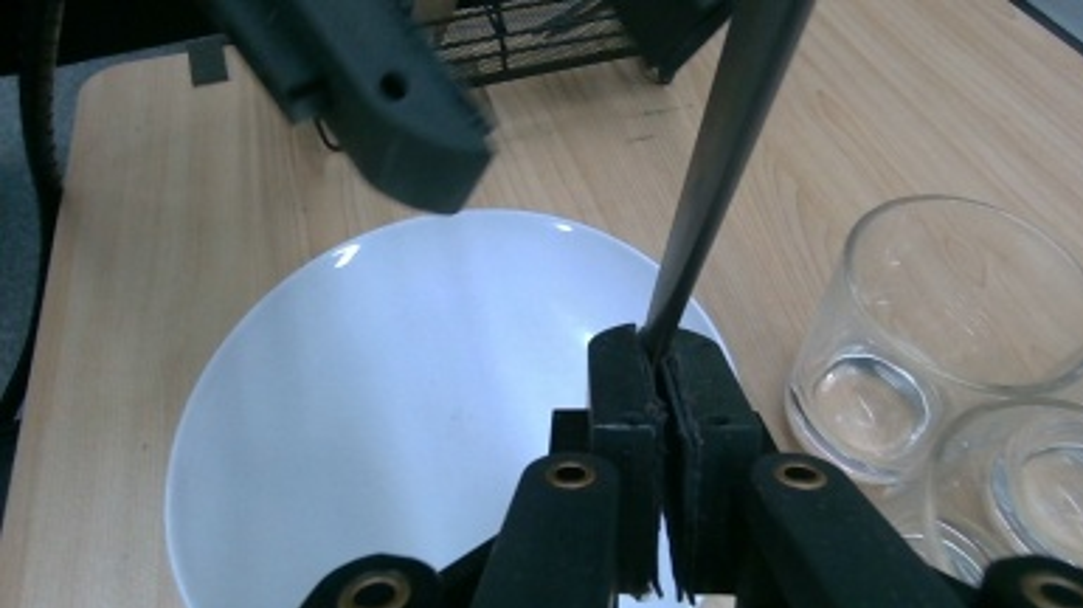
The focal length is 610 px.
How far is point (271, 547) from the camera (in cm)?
20.4
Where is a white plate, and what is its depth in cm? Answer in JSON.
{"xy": [386, 381], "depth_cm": 24.3}
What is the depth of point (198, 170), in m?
0.322
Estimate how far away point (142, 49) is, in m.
1.299
